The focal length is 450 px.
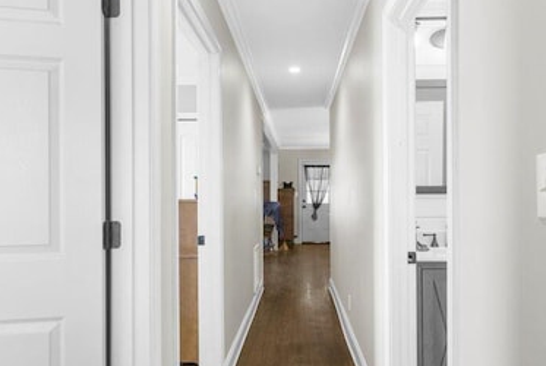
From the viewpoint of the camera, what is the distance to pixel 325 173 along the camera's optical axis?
36.8 ft

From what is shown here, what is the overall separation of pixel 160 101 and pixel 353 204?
2.27m

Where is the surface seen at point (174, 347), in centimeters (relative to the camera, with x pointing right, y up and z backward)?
(-37, -63, -169)

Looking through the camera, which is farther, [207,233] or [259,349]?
[259,349]

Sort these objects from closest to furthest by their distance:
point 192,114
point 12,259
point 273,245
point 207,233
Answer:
point 12,259
point 207,233
point 192,114
point 273,245

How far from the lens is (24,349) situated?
1.34 meters

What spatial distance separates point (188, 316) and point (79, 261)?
199cm

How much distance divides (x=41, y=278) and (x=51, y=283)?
32 millimetres

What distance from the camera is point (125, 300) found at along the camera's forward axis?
1.41 m

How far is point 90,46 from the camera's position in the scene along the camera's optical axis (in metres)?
1.38

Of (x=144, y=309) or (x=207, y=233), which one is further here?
(x=207, y=233)

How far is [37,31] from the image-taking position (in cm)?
138

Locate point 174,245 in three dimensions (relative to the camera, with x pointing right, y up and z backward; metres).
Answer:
(-0.38, -0.24, -1.74)

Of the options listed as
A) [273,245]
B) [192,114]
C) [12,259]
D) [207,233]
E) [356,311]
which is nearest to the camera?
[12,259]

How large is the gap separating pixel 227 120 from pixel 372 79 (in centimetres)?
105

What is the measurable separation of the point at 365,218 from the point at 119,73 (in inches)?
73.7

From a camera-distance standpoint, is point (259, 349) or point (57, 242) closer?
point (57, 242)

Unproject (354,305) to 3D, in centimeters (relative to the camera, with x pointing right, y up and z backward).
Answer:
(62, -92, -330)

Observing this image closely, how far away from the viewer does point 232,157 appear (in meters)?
3.31

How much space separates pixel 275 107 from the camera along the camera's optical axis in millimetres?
6253

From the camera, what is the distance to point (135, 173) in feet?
4.66

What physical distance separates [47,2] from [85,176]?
0.53 meters

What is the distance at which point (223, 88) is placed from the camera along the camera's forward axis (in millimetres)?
2911
